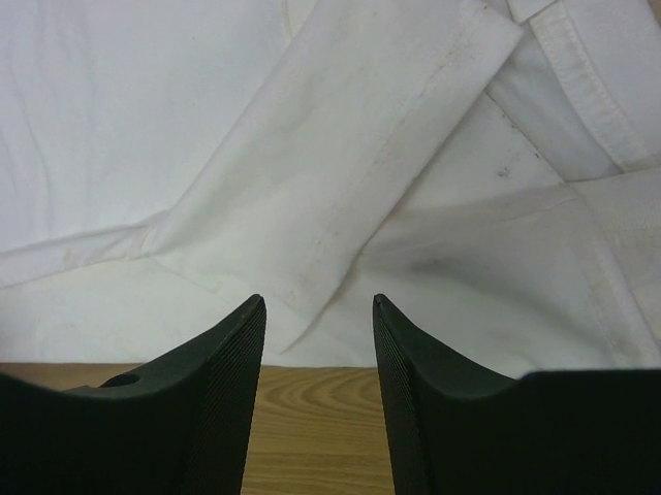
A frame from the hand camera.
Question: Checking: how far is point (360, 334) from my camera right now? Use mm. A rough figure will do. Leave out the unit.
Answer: 210

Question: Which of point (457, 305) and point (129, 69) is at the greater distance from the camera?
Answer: point (129, 69)

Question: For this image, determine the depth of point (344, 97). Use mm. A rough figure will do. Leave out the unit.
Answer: 170

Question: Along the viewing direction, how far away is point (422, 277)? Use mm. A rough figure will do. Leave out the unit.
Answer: 184

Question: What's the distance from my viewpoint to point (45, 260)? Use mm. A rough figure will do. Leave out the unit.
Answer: 320

